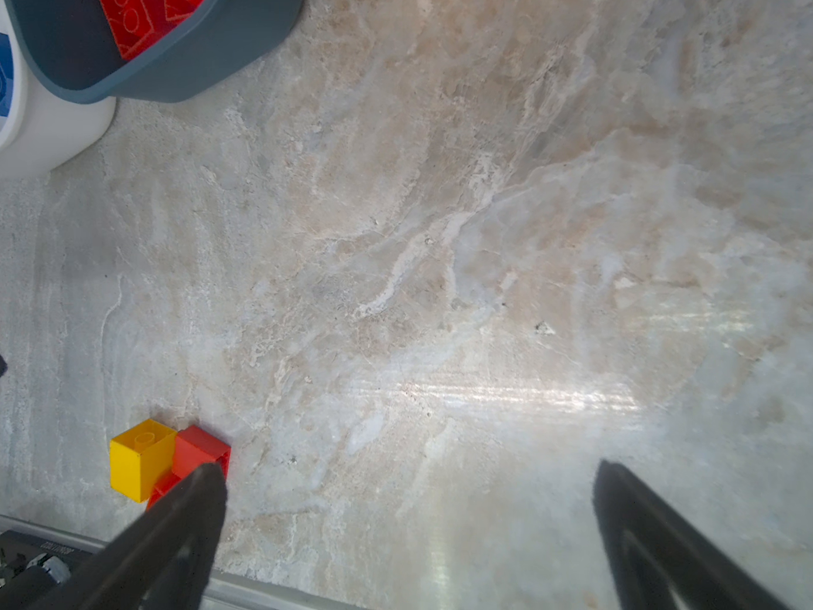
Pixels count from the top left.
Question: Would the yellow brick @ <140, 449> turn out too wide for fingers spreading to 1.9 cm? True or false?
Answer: true

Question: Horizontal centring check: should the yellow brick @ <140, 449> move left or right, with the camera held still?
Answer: right

